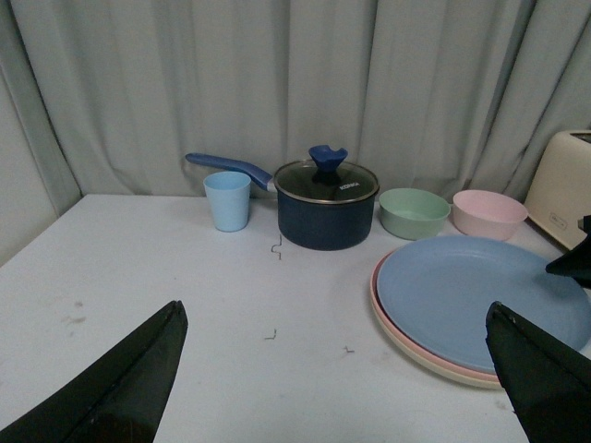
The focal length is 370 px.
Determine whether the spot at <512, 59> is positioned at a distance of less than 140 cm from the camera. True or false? true
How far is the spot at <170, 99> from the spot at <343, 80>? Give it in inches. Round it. ~11 in
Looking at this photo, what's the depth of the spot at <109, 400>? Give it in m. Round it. ~0.07 m
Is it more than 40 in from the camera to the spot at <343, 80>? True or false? false
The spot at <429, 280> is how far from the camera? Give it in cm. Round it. ~50 cm
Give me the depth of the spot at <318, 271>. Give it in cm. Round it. ~53 cm
